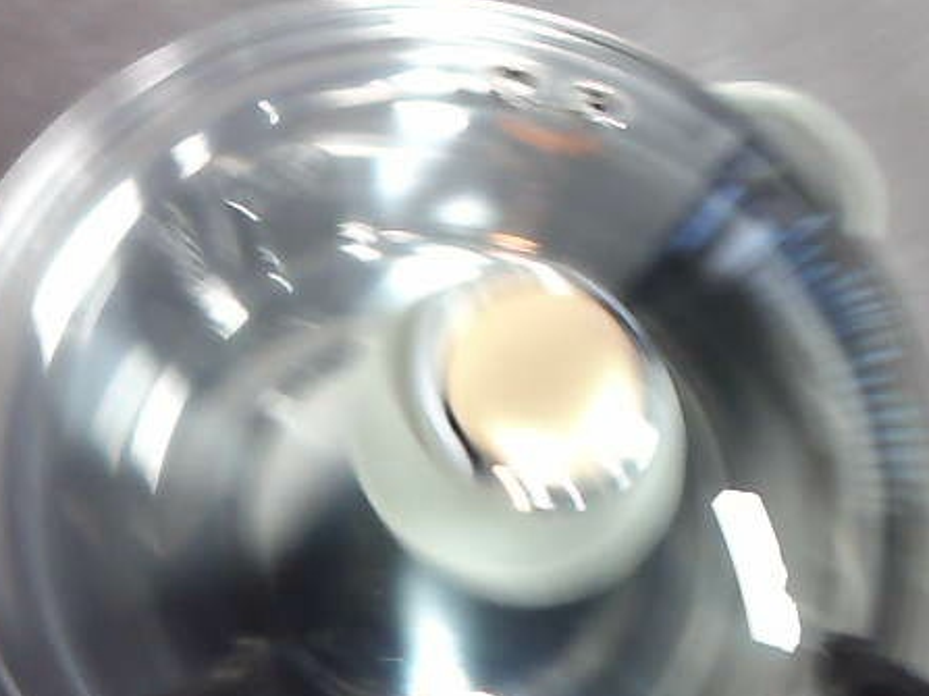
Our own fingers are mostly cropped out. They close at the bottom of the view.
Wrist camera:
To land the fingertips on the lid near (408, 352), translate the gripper 3 centimeters to the left, 3 centimeters up and 6 centimeters forward.
